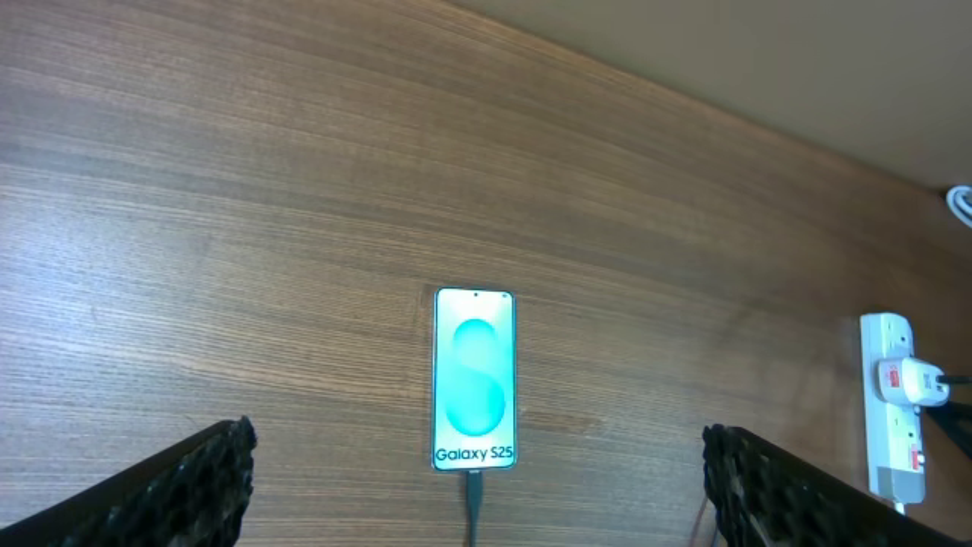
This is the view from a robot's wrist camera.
end effector lateral offset to the phone at [474, 347]: left by 10 millimetres
end effector to the phone at [474, 347] axial: 271 millimetres
